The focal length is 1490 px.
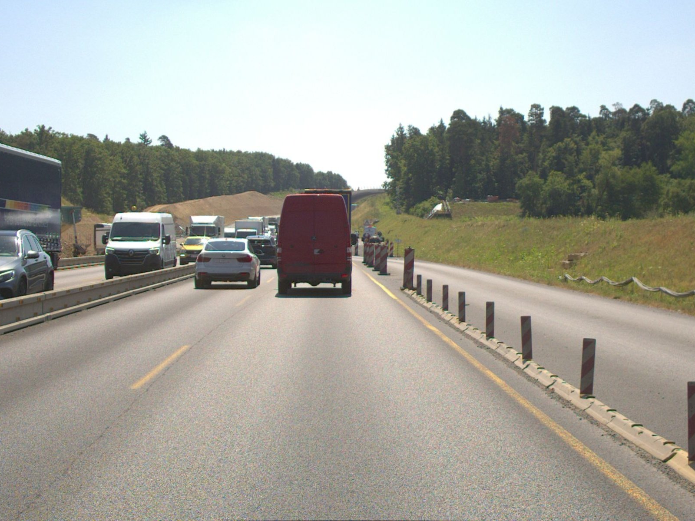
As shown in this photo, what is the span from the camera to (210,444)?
1082cm

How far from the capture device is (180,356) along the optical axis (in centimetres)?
1861

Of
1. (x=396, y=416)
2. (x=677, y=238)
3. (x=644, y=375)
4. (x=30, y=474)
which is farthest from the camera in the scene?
(x=677, y=238)

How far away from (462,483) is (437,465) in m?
0.65

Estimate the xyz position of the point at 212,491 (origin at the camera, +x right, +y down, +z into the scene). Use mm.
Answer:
(-803, 1360, 8830)

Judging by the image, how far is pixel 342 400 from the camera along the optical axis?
13.8 metres

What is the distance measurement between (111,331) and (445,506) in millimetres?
15320

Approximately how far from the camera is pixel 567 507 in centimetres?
845

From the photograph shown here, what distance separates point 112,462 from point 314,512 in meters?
2.31

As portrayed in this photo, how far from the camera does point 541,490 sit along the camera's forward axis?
912 centimetres

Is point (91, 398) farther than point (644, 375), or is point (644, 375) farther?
point (644, 375)

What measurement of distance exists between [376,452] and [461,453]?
610mm

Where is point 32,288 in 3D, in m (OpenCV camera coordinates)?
(-5.98, 0.53, 28.29)

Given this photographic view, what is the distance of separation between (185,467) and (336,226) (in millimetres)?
28232

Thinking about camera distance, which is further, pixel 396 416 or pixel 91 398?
pixel 91 398

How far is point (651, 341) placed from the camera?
22.0 meters

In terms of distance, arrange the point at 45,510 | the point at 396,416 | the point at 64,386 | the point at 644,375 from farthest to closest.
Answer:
the point at 644,375 > the point at 64,386 > the point at 396,416 > the point at 45,510

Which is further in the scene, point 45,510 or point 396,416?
point 396,416

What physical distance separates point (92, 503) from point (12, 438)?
2864mm

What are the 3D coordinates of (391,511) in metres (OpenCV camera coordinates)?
(0.24, 1.39, 8.30)

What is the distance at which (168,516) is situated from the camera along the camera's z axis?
26.5 ft

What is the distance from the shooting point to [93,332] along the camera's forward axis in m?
23.1

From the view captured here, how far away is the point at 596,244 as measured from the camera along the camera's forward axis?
70621 mm
